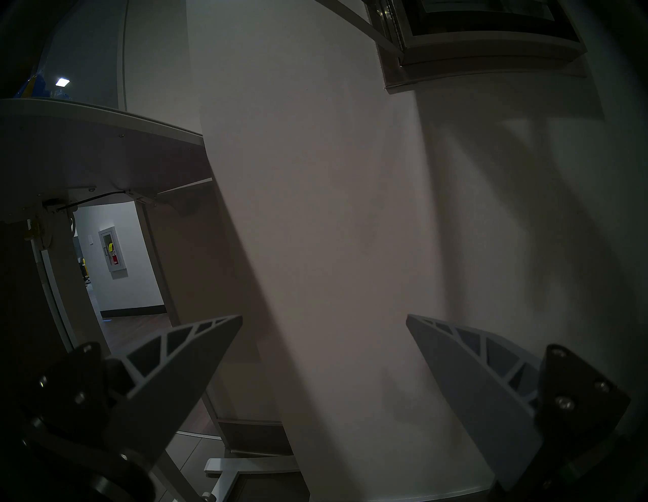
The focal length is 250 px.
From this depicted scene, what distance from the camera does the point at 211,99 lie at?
1.136 feet

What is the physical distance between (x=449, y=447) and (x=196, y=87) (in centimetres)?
78.7

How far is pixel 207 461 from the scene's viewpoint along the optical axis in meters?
0.797

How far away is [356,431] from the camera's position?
0.434 metres

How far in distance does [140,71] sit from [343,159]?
0.798m

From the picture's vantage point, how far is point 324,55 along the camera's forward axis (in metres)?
0.311

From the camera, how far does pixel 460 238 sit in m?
0.336

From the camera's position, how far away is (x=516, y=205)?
1.029ft

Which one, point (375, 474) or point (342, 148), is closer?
point (342, 148)

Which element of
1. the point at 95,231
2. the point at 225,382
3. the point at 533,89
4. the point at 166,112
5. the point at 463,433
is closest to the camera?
the point at 533,89

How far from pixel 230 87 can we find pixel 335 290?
1.144 ft

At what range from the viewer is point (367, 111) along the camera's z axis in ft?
1.050

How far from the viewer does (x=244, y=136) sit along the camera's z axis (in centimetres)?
35.2

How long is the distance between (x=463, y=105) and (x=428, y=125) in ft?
0.182

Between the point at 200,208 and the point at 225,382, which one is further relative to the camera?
the point at 225,382

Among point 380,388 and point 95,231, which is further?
point 95,231

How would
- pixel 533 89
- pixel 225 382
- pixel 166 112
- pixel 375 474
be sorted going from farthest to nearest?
1. pixel 225 382
2. pixel 166 112
3. pixel 375 474
4. pixel 533 89

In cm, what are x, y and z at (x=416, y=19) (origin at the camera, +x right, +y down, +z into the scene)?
(11.2, -27.9, 24.1)

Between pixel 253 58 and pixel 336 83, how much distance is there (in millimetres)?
132

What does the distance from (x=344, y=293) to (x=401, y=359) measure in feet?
0.481

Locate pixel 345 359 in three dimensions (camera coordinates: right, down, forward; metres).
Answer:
(0.037, 0.179, 0.404)

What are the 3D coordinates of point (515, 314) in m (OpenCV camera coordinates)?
(0.297, 0.096, 0.344)

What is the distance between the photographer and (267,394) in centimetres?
79.4
